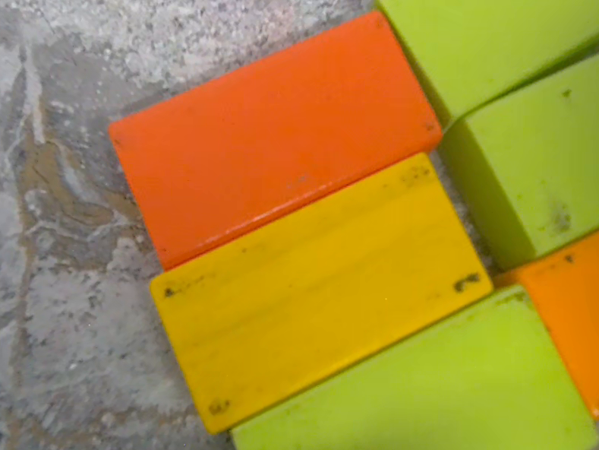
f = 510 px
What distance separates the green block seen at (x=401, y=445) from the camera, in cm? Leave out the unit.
8.6

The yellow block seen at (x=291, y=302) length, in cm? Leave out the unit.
5.5

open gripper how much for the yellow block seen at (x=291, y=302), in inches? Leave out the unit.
1.1

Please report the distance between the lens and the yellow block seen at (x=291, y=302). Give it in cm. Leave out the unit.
9.0

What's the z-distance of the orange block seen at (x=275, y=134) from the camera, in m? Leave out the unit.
0.095

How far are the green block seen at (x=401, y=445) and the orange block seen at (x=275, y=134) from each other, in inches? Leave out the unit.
2.2

